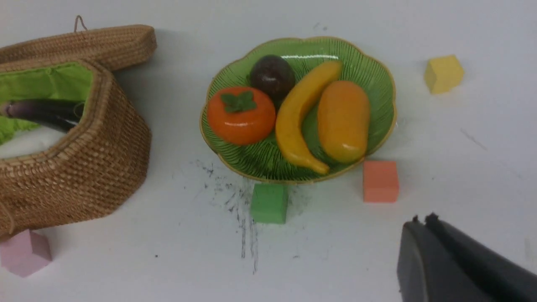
Query: Suppose the mango is rotated so it points at the purple eggplant. Does it then point left or right in the camera's view?
[A] right
[B] left
Result: [B]
Query: On which side should I place a label so it sits over the purple eggplant, right or left?
[A] right
[B] left
Result: [B]
